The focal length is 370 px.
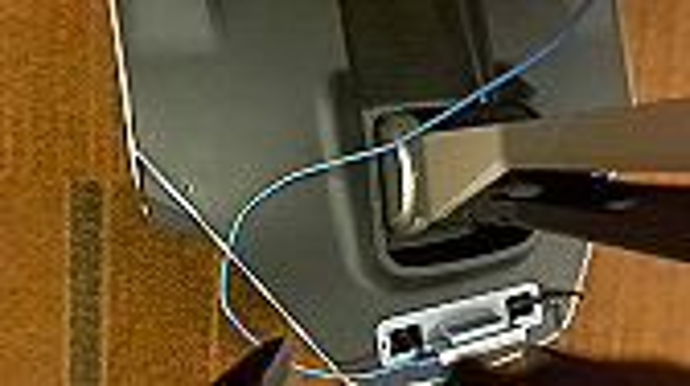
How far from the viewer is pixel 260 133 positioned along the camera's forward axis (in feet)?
1.290

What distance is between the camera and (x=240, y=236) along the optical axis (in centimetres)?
37.8

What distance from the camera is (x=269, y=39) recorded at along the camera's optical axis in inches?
15.50

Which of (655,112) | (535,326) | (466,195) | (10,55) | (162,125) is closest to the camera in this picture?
(655,112)

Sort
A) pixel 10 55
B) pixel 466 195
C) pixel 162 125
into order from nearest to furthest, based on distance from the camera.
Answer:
pixel 466 195, pixel 162 125, pixel 10 55

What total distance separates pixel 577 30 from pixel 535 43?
7.2 centimetres

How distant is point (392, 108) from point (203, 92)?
221 mm

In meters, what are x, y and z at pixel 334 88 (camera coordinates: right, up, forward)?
(-0.011, 0.114, 0.405)

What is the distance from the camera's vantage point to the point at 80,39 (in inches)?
23.42

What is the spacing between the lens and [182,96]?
372 millimetres

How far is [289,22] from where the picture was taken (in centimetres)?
39.9

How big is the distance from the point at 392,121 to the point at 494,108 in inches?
4.10

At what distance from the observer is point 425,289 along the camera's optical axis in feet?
1.374

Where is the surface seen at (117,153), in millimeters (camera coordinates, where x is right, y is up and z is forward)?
(-381, 66, 623)

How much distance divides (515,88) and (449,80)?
0.271 feet

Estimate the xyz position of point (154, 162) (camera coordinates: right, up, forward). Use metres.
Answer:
(-0.188, 0.031, 0.366)

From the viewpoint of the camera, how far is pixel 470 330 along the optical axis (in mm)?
419

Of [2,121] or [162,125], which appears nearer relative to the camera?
[162,125]

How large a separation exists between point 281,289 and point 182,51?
0.853ft

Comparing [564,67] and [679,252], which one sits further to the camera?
[564,67]

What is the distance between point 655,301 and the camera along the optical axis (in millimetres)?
1027

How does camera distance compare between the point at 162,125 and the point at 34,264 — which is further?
the point at 34,264

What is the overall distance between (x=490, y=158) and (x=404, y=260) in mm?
170
